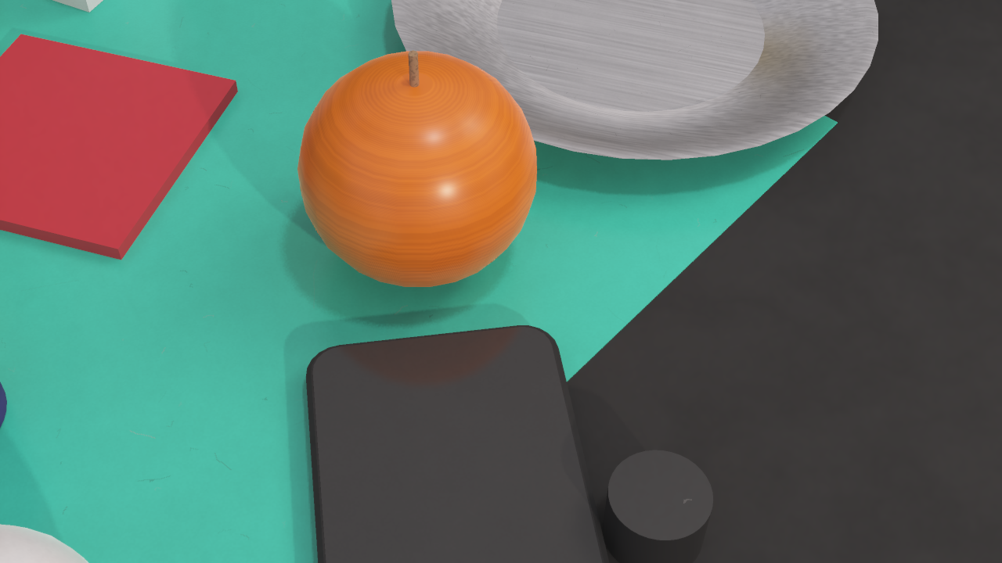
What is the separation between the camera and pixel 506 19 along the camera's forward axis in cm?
44.8

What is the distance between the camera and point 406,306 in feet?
1.191

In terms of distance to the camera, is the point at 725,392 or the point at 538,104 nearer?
the point at 725,392

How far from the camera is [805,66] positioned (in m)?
0.421

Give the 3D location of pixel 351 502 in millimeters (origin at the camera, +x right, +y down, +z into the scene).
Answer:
(-37, 55, 310)

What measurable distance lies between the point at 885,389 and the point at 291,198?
7.32 inches

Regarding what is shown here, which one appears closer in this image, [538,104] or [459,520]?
[459,520]

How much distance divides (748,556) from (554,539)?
4.9 cm

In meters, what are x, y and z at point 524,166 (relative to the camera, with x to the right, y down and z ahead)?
(0.006, -0.031, 0.340)

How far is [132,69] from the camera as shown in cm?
42.5

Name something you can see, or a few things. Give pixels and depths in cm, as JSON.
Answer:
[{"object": "tile", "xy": [95, 141], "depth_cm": 40.1}]

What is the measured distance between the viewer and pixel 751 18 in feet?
1.477

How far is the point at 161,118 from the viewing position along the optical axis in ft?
1.340

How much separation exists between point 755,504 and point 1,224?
23.5 cm

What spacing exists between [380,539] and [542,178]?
142 mm

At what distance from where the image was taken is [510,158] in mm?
335

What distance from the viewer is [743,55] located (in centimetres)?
43.6

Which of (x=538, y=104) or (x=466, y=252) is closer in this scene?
(x=466, y=252)
